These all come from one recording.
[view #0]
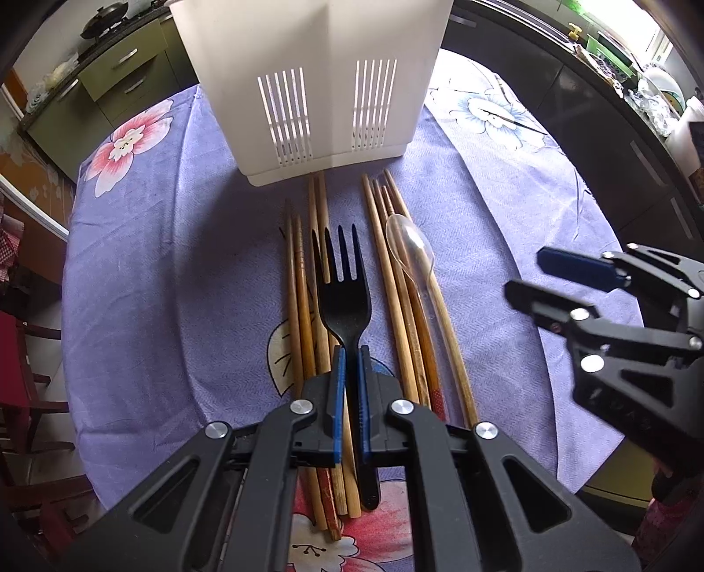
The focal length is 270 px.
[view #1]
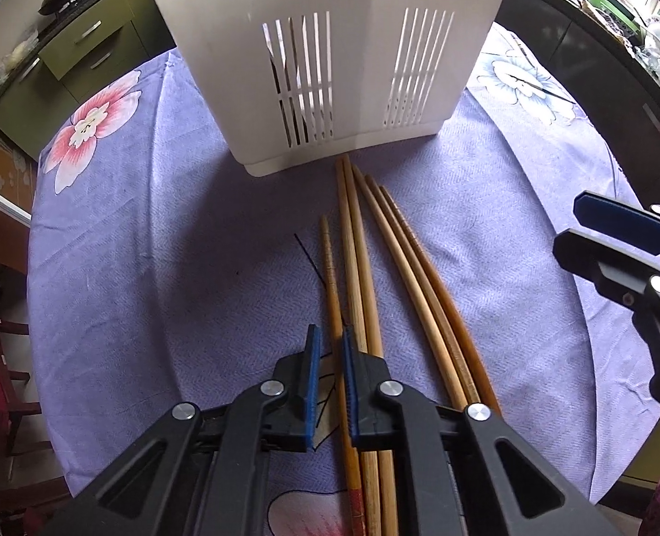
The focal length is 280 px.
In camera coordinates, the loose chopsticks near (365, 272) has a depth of 5.6 inches.
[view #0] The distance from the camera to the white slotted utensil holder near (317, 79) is 4.6 inches.
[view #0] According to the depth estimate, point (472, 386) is 6.2 inches from the camera.
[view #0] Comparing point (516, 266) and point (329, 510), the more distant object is point (516, 266).
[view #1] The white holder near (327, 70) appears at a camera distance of 3.8 inches.
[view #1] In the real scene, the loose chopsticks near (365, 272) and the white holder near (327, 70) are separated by 3.8 inches, point to point.
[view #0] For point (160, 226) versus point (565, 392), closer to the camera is point (565, 392).
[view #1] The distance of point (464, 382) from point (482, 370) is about 0.5 inches.
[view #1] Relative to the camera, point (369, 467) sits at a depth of 4.5 inches.
